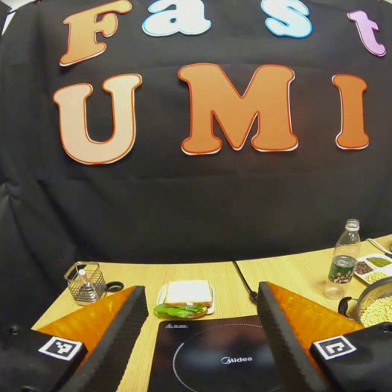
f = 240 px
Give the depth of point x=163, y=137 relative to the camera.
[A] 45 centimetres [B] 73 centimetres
[B] 73 centimetres
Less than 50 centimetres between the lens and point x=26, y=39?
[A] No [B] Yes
[A] No
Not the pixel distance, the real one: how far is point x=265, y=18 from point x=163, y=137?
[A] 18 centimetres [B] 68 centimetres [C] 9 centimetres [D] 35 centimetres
[B] 68 centimetres
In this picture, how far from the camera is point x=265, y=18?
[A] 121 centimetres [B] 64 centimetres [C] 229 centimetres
[B] 64 centimetres
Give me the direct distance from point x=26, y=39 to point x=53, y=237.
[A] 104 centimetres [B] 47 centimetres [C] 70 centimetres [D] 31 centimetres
[A] 104 centimetres
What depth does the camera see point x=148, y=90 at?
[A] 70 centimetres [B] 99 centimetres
[A] 70 centimetres
